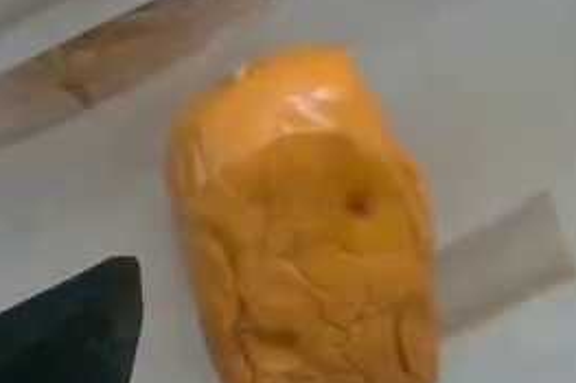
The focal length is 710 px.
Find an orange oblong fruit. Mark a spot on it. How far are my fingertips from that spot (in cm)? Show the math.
Where the fingertips would meet: at (382, 300), depth ≈ 11.0 cm
Orange oblong fruit: at (305, 241), depth ≈ 13.4 cm
Forward = object depth - fingertip depth = 13.4 - 11.0 = 2.4 cm
Right of the fingertips ≈ -1.2 cm
Down from the fingertips ≈ -0.7 cm
Distance = √(forward² + right² + down²) = √(2.4² + (-1.2)² + (-0.7)²) = 2.8 cm
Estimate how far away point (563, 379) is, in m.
0.23
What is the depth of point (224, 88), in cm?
14.1
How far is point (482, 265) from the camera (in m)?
0.21
